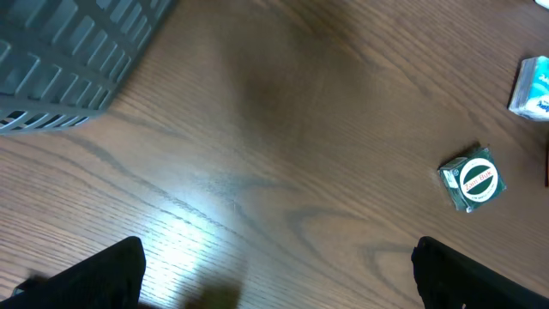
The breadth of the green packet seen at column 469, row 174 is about 6.7 centimetres.
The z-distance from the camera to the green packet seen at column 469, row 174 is 35.0 centimetres.
